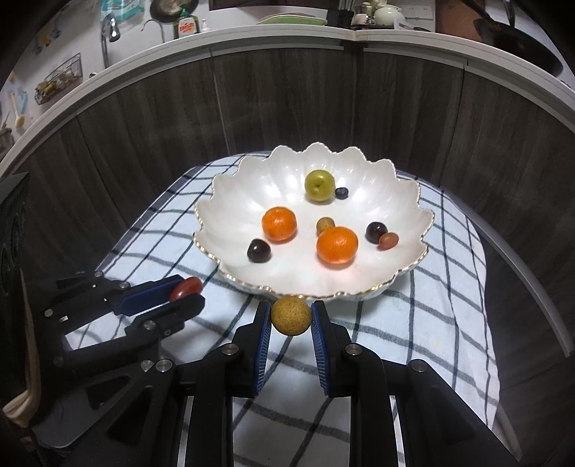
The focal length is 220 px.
Operator: How far is it from the spot at [446, 252] over to the yellow-brown fruit near [290, 315]? (Unit: inches) Roughly is fine.
Robot: 10 inches
Operator: Work out how far the spot at [400, 369] is from the camera's viewpoint. (Unit: inches) Roughly is fine.
Robot: 3 inches
Operator: The spot at [361, 267] and the spot at [216, 84]: how much farther off is the second one? (Unit: inches) Roughly is fine.
Robot: 8 inches
